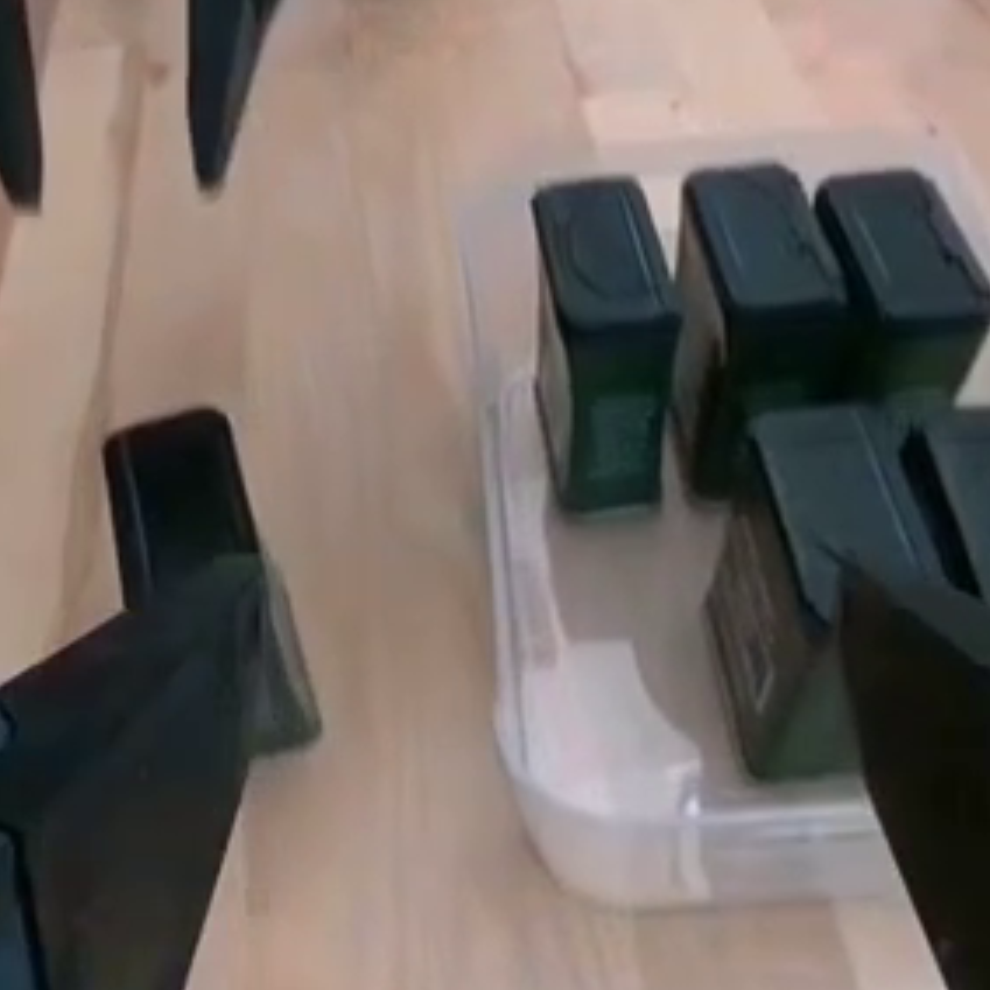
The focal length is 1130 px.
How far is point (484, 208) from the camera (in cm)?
43.7
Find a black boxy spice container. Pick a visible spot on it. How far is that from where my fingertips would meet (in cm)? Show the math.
Where the fingertips would meet: at (549, 593), depth ≈ 10.9 cm
Black boxy spice container: at (921, 295), depth ≈ 27.6 cm
Ahead = object depth - fingertip depth = 27.6 - 10.9 = 16.7 cm
Right of the fingertips ≈ 10.7 cm
Down from the fingertips ≈ -4.4 cm
Distance = √(ahead² + right² + down²) = √(16.7² + 10.7² + (-4.4)²) = 20.3 cm
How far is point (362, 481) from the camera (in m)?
0.359
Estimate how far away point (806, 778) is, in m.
0.279
